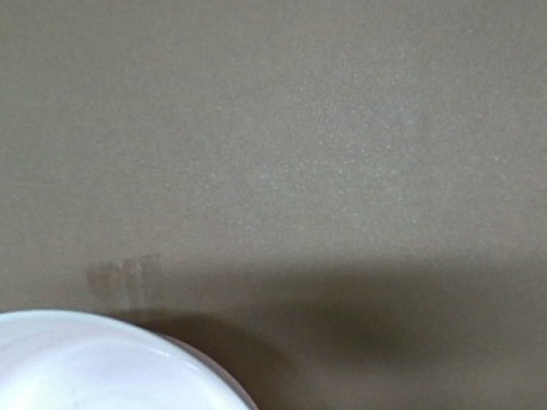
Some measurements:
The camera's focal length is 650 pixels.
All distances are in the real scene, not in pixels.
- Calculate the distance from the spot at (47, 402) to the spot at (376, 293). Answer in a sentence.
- My estimate is 10.2 cm.
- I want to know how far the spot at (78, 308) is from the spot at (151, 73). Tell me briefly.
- Around 7.3 cm, point to point.
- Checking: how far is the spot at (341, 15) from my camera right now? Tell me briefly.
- Somewhere near 19.4 cm.
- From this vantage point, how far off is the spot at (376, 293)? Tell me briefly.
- 18.8 cm or so.
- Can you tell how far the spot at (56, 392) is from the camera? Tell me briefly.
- Somewhere near 19.6 cm.
